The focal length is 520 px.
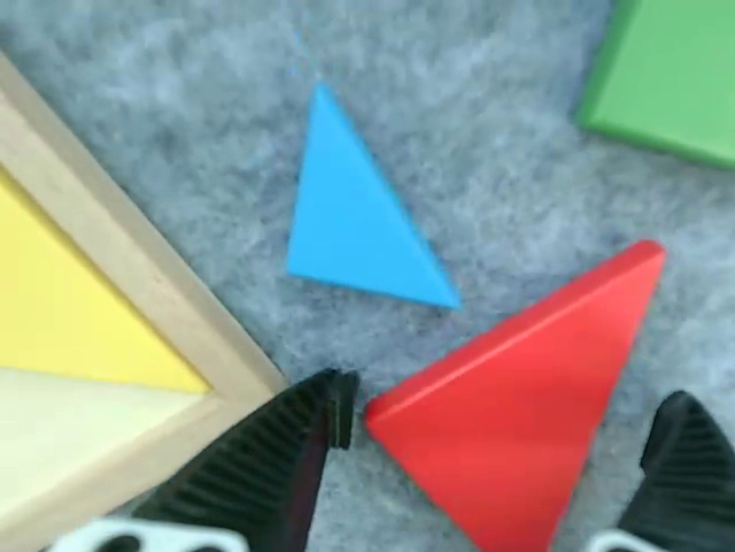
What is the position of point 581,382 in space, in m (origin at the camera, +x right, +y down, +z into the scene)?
(0.040, 0.022, 0.106)

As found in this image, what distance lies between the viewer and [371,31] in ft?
0.283

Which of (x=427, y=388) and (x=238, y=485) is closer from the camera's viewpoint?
(x=238, y=485)

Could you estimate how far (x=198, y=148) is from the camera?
0.095 m

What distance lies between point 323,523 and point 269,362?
0.049 meters

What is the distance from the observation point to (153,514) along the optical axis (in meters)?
0.077

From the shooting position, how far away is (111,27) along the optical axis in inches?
3.45

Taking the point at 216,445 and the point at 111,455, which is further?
the point at 111,455

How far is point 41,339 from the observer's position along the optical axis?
0.339ft

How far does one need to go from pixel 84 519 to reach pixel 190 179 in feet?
0.286

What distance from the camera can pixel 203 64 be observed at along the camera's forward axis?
89mm

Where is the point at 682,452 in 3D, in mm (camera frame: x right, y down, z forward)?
(51, 30, 88)

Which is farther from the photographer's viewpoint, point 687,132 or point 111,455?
point 111,455

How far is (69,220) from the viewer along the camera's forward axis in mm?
93

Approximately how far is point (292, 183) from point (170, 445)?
66 millimetres

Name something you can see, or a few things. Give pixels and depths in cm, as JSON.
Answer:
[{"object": "red triangle", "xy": [540, 357], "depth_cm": 10.3}]

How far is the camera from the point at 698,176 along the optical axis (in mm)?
94

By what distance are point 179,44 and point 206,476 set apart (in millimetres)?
72
